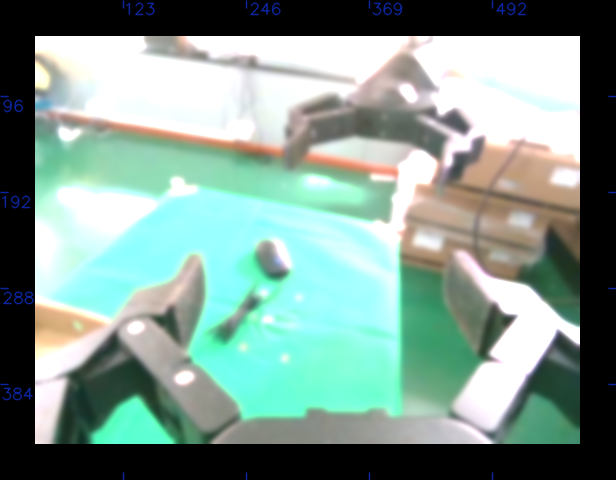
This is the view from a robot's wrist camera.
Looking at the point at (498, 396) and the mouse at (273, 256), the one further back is the mouse at (273, 256).
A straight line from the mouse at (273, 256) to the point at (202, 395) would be 61.4 centimetres long.
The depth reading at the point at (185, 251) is 72.2 centimetres.
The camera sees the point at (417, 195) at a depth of 170.4 centimetres.
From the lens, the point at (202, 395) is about 8.1 centimetres away.
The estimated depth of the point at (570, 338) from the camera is 10.2 centimetres.
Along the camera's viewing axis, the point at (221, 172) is 269.2 centimetres out.
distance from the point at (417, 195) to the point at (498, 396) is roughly 170.6 centimetres
